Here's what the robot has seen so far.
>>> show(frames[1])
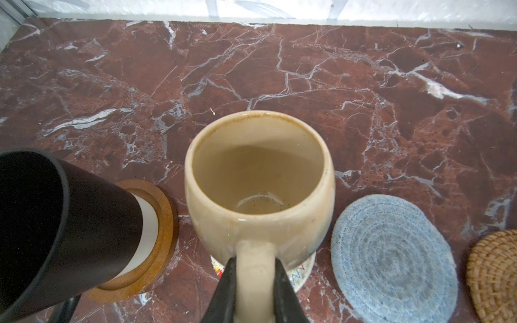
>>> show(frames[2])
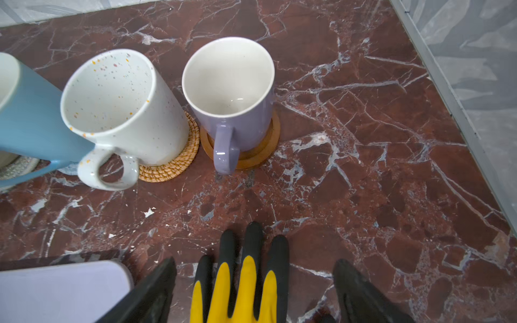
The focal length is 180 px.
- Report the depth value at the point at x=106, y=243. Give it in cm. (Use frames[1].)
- About 11.8 cm.
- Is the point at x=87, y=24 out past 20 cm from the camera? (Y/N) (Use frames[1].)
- Y
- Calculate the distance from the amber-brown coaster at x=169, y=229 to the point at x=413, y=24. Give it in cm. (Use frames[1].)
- They're about 42.0 cm apart.
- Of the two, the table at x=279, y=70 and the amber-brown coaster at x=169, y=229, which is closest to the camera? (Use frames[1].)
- I'd say the amber-brown coaster.
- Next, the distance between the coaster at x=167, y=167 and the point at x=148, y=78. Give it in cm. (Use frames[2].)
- Roughly 10.2 cm in a straight line.
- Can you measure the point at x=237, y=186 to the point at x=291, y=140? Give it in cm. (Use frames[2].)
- approx 9.2 cm
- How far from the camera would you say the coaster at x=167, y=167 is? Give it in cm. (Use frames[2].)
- 24.2 cm from the camera.
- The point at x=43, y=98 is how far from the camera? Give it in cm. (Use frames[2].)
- It's about 18.3 cm away.
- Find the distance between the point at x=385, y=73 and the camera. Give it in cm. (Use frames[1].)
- Maybe 23.8 cm.
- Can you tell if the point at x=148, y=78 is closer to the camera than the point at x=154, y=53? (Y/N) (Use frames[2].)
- Y
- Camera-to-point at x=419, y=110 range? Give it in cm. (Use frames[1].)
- I'd say 21.7 cm.
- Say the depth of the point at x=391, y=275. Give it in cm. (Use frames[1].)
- That's 16.2 cm.
